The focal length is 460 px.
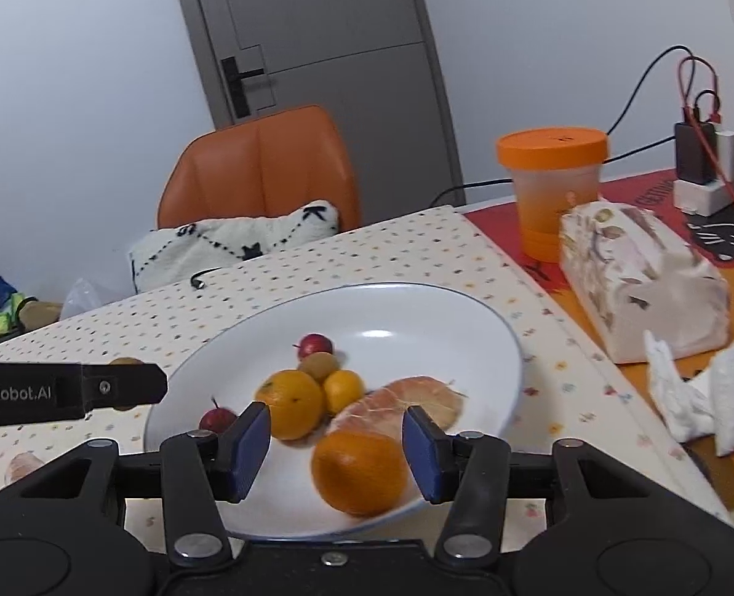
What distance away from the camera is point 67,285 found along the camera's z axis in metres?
1.648

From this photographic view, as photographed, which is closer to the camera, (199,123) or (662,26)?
(662,26)

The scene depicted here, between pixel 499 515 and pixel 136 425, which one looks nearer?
pixel 499 515

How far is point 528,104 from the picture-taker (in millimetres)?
1117

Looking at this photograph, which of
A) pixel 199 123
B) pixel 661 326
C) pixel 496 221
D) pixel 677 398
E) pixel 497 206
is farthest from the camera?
pixel 199 123

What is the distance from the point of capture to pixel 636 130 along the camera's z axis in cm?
75.7

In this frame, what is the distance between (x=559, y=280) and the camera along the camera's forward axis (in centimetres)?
35.4

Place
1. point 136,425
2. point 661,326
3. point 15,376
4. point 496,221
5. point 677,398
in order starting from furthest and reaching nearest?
point 496,221
point 136,425
point 661,326
point 677,398
point 15,376

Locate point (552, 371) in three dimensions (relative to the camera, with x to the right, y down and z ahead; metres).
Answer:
(0.108, 0.042, 0.250)

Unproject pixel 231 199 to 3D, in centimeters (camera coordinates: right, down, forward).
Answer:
(-29.7, -21.8, 96.7)

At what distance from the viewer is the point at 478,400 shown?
0.225 m

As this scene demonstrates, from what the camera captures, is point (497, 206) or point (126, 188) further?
point (126, 188)

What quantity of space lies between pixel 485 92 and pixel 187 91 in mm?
1050

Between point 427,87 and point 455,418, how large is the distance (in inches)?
65.82

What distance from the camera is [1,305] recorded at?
1501mm

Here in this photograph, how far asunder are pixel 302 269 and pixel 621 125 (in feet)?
2.446

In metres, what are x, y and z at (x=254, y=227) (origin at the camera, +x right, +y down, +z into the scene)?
(-0.220, -0.140, 0.882)

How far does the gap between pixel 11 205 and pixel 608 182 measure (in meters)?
2.028

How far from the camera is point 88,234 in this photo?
5.229 ft

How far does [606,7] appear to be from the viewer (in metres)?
0.674

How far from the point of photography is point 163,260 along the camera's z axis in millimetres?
870

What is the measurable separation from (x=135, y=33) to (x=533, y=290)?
1.710 m

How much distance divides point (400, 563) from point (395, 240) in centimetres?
45.7
